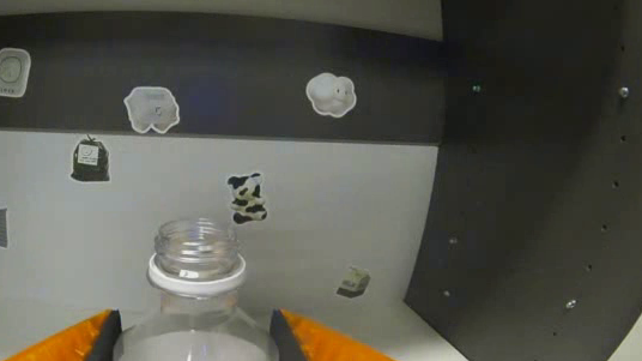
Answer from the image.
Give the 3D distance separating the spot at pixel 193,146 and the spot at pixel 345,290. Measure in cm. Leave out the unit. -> 22.3
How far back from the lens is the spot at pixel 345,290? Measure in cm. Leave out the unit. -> 38.1
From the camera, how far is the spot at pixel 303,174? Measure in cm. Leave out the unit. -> 33.3
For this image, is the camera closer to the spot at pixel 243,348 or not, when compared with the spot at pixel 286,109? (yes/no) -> Yes
